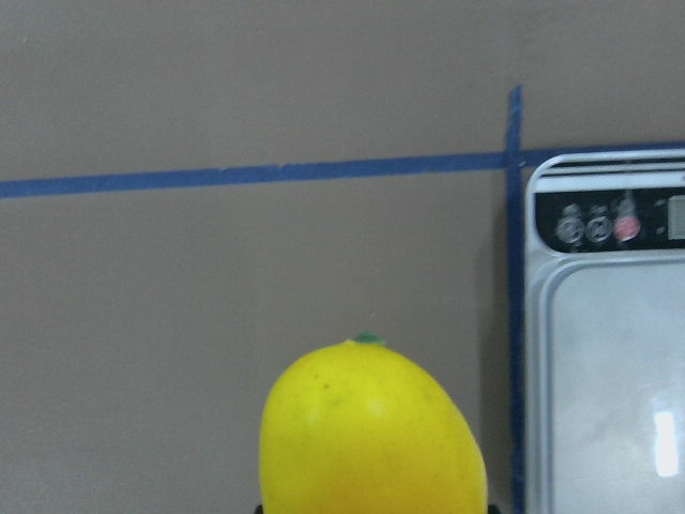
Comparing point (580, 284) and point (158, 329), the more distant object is point (158, 329).
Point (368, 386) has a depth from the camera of 5.6in.
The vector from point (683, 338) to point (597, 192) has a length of 3.3in.
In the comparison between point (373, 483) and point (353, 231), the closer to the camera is point (373, 483).
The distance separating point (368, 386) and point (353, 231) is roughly 6.1in.
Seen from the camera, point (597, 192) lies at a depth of 10.3in.
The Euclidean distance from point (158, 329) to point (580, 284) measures 9.2in.
